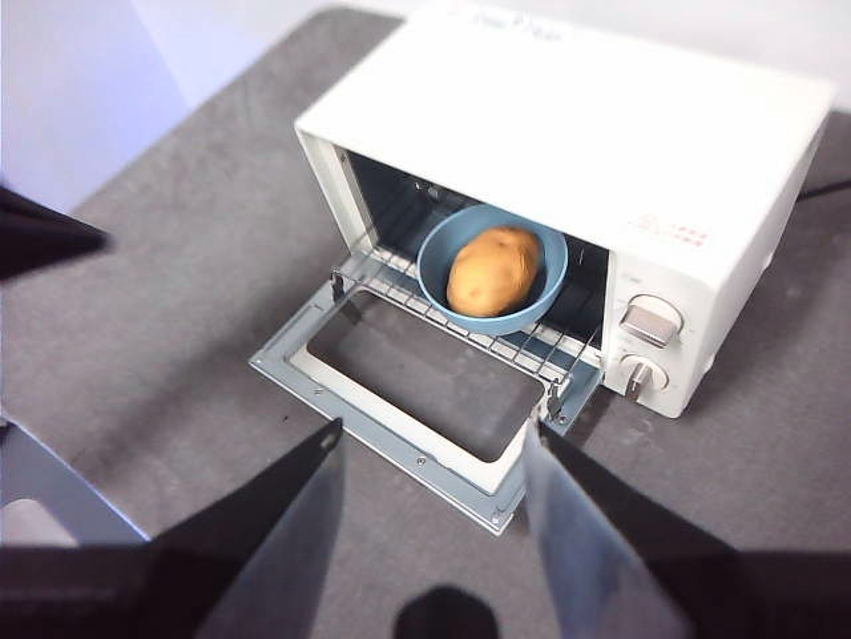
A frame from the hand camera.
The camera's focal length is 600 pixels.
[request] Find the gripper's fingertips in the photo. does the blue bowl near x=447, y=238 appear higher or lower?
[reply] Higher
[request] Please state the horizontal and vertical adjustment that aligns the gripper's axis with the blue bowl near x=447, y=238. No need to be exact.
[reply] Right 1 cm and down 5 cm
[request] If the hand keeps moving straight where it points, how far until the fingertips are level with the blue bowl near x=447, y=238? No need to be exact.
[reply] 38 cm
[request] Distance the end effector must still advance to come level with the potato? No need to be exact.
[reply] 33 cm
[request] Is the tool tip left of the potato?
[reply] Yes
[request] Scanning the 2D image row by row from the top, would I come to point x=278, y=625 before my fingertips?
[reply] No
